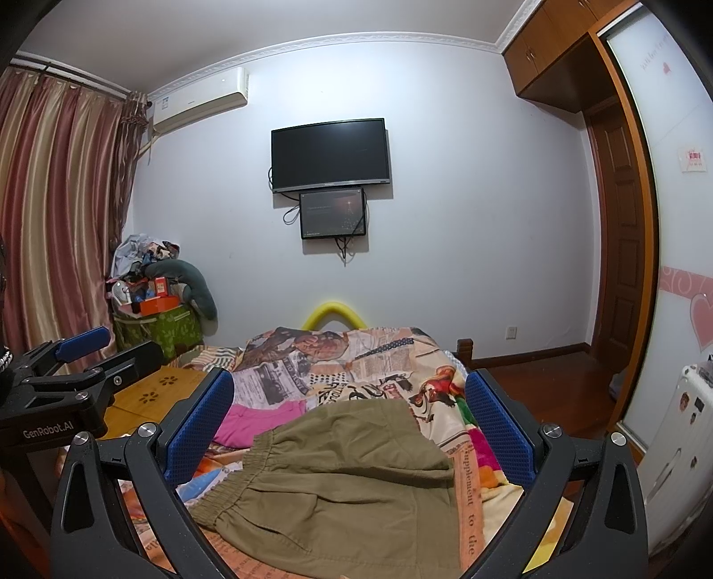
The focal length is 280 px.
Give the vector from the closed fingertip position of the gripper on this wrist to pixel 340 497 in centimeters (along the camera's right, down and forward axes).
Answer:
(-1.3, 26.6, 20.2)

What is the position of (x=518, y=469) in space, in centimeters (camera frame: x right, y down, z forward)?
(5.6, 5.7, 6.4)

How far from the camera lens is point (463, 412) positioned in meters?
0.590

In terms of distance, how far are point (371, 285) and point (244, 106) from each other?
62.97 inches

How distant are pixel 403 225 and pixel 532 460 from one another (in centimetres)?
169.0

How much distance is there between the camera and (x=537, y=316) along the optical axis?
1.714 metres

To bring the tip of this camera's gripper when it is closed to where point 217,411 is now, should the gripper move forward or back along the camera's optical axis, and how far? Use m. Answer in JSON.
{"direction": "back", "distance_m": 0.037}

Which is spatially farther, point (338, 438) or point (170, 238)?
point (170, 238)

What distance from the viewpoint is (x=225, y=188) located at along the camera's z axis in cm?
168.3

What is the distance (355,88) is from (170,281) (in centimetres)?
181.4

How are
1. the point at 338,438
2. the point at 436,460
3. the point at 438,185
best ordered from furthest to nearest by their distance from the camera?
the point at 438,185 > the point at 338,438 > the point at 436,460

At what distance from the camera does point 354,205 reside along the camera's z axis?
1579 mm

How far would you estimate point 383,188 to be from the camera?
1616 millimetres

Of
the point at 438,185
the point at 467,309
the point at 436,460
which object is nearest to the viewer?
the point at 436,460

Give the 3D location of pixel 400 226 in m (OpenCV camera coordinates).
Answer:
(0.322, -0.429, 1.657)

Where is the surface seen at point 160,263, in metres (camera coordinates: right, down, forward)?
(-1.291, -0.217, 1.564)

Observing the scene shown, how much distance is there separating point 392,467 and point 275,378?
554 millimetres

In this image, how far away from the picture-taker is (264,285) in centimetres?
179.0

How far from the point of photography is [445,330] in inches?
69.82

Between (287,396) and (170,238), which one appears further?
(170,238)

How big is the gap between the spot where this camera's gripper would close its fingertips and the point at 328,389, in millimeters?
689

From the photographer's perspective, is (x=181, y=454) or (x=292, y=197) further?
(x=292, y=197)

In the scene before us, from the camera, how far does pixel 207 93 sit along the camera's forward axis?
55.16 inches

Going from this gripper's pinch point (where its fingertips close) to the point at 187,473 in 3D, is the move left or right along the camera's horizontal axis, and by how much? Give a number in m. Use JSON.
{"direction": "left", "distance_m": 0.055}

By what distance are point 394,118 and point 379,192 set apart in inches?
20.96

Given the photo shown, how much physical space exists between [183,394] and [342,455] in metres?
0.662

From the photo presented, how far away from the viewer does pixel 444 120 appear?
148.8cm
